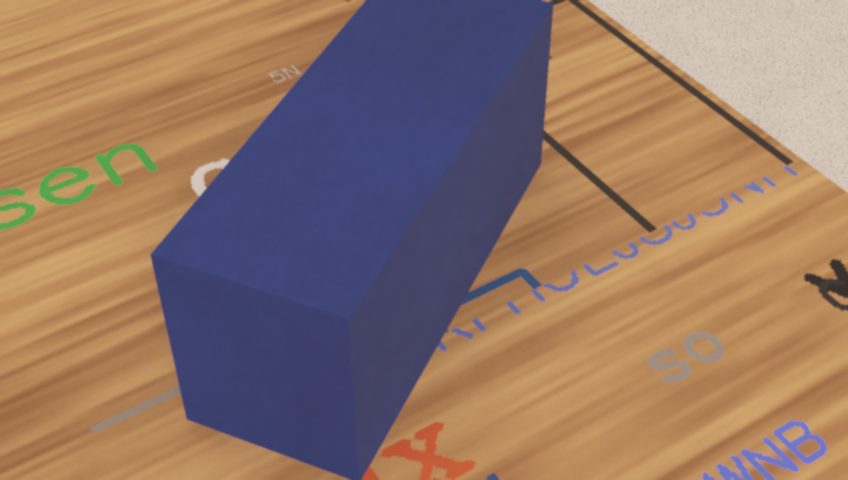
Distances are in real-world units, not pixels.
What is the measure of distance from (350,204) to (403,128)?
0.028m

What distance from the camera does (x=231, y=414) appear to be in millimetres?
278

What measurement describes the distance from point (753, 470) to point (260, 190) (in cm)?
12.5

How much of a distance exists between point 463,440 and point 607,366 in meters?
0.041

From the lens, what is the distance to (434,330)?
0.973 ft

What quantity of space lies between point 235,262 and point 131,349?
0.222 feet

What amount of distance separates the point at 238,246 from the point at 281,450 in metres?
0.054

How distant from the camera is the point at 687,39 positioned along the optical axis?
186.7 centimetres

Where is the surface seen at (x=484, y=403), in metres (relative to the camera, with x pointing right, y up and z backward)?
(0.014, -0.038, -0.290)

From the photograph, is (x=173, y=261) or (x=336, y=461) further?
(x=336, y=461)

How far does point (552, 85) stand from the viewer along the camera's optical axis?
37.9cm

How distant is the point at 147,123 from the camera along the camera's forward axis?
0.367m

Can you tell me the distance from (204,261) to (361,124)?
0.173 feet

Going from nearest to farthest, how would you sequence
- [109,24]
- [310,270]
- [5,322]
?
[310,270] < [5,322] < [109,24]

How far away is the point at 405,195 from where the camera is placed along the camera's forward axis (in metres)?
0.263

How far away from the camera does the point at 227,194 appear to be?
0.263 metres

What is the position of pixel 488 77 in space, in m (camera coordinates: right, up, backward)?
(0.015, 0.038, -0.293)

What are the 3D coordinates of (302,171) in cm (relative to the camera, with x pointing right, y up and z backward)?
(-2.6, 1.5, -26.9)

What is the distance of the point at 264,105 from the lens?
37.3 cm

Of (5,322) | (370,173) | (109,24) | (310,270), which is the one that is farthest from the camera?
(109,24)

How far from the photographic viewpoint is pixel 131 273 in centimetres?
32.2

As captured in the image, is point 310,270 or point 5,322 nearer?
point 310,270
